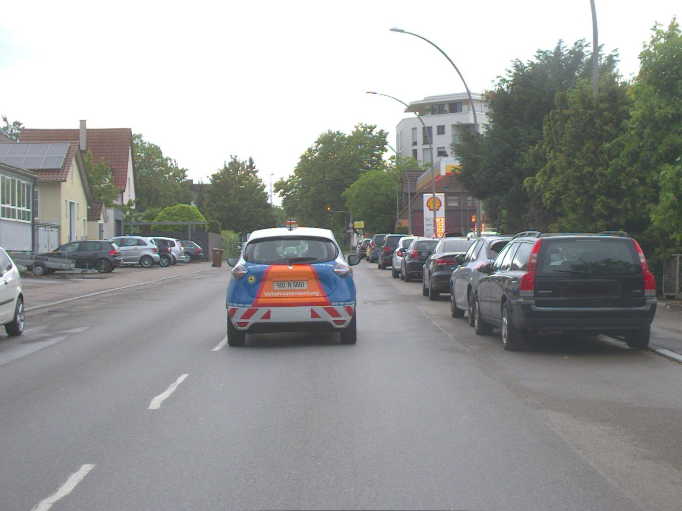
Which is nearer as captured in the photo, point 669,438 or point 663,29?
point 669,438

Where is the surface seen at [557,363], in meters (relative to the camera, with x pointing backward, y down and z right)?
(-16.38, 1.20, 2.43)

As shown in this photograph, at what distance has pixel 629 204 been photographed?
31741mm

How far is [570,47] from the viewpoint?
156 feet

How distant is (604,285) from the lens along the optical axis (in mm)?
17409

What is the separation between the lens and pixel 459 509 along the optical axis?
792 centimetres

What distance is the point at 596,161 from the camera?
105ft

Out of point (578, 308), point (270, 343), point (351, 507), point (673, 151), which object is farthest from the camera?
point (673, 151)

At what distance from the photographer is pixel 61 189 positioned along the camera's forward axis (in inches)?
2903

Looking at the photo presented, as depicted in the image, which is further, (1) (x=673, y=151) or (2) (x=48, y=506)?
(1) (x=673, y=151)

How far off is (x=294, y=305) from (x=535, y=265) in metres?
3.08

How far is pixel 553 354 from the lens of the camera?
1762 centimetres

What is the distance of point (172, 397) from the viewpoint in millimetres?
13143

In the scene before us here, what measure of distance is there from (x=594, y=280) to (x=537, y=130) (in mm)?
27743

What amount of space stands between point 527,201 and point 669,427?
34.2 meters

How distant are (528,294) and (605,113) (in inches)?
618

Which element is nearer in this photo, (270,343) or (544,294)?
(544,294)

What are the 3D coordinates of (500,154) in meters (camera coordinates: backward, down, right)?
(-44.78, -3.08, 4.90)

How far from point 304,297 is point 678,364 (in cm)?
478

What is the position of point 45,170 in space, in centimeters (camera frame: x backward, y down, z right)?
(-6747, -392, -1362)

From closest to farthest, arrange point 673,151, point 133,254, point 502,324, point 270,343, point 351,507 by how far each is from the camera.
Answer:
point 351,507 < point 270,343 < point 502,324 < point 673,151 < point 133,254

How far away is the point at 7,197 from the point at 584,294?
46.1 m

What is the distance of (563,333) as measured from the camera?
701 inches
